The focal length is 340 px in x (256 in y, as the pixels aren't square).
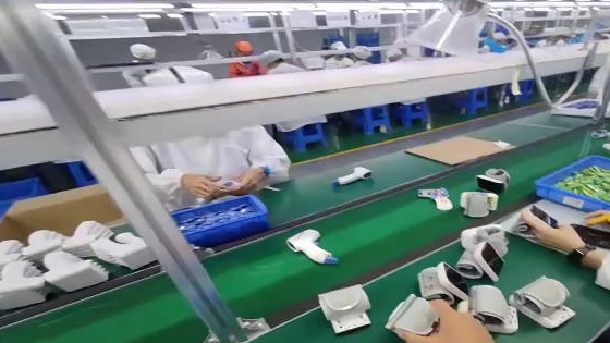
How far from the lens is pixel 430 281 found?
57.7 centimetres

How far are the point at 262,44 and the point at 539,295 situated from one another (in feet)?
15.607

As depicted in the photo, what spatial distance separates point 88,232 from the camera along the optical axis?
104.5 cm

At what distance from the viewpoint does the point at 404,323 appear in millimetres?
463

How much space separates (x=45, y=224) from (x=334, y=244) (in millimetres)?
1556

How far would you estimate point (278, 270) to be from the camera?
772 millimetres

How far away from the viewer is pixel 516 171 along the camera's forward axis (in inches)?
43.74

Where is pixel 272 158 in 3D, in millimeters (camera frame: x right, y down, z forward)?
(-112, -59, 1407)

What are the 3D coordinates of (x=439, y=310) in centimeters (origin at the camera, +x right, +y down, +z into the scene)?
(20.2, 27.8, 45.9)

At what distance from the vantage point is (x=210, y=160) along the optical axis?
1379 millimetres

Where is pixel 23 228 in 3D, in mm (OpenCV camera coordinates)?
(-1197, 347, 1741)

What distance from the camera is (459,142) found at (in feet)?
5.191

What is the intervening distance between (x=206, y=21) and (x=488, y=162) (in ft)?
13.088

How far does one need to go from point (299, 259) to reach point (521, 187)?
75.8cm

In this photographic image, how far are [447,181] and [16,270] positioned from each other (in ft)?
3.925

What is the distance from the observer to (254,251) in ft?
2.908

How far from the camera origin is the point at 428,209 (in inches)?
37.21
